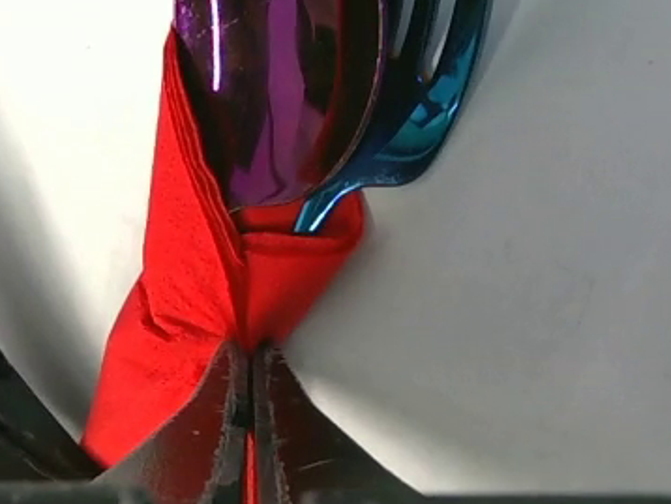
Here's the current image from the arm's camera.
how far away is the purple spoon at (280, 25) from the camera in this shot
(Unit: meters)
Along the camera's viewing axis, the purple spoon at (280, 25) is 0.105 meters out.
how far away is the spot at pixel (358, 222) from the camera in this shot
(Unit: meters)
Along the camera's viewing axis, the spot at pixel (358, 222) is 0.120 meters out.
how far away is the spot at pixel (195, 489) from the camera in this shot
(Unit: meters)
Along the camera's viewing axis, the spot at pixel (195, 489) is 0.074 meters out.
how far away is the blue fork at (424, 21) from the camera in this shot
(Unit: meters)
Along the camera's viewing axis, the blue fork at (424, 21) is 0.098 meters out.
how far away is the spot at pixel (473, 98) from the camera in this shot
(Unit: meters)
Along the camera's viewing axis, the spot at pixel (473, 98) is 0.100 meters out.
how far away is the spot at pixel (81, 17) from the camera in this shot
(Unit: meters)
Along the camera's viewing axis, the spot at pixel (81, 17) is 0.144 meters out.
